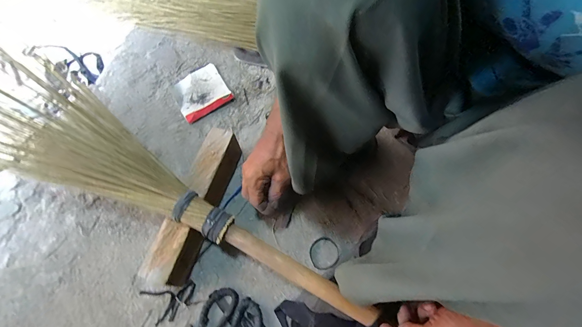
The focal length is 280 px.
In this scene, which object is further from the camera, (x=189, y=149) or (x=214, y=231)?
(x=189, y=149)

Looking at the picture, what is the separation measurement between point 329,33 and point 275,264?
373 millimetres

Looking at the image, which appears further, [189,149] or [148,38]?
[148,38]

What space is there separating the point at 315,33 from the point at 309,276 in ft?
1.26

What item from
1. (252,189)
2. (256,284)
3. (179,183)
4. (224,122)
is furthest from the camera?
(224,122)

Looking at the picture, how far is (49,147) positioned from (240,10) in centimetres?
57.4

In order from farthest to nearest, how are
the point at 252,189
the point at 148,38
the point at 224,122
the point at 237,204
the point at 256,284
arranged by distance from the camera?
the point at 148,38
the point at 224,122
the point at 237,204
the point at 256,284
the point at 252,189

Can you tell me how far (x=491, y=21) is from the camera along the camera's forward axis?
0.25 m

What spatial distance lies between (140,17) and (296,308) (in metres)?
0.86

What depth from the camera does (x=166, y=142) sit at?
669mm

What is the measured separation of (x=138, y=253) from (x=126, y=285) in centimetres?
6.2

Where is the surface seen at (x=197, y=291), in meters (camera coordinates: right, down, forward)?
(-0.181, 0.249, 0.534)

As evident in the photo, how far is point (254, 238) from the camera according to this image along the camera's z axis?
461 millimetres

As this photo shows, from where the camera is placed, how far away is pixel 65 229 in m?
0.58

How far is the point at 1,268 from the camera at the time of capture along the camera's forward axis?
55.6 cm

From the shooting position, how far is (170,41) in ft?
2.53

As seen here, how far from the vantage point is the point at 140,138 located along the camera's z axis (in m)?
0.66

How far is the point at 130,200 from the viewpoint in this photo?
0.45 meters

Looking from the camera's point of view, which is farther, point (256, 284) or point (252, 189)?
point (256, 284)

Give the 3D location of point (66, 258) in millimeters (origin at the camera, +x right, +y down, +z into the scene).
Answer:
(-459, 195, 564)

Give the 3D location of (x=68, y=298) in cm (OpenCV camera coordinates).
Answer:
(-43.6, 26.5, 54.0)

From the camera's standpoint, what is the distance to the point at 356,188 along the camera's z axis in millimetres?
589

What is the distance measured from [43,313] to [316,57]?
70.5 centimetres
